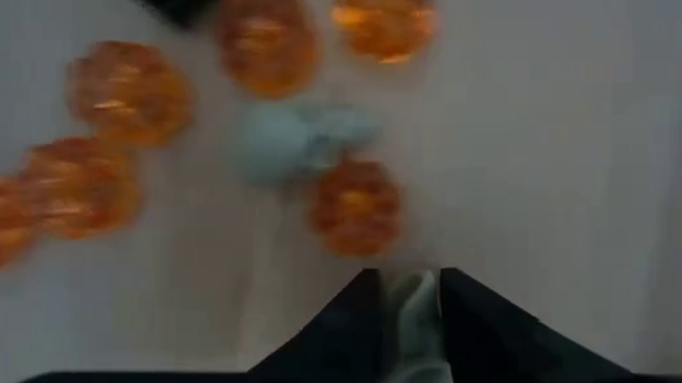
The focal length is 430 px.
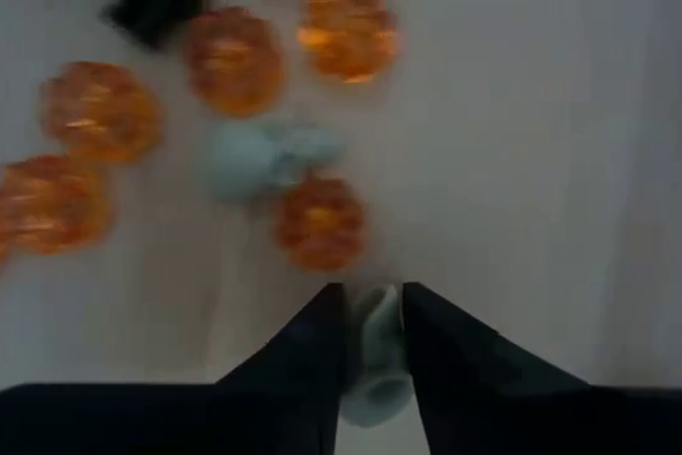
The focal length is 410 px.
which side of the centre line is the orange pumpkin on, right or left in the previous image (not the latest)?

left

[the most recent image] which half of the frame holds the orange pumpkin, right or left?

left

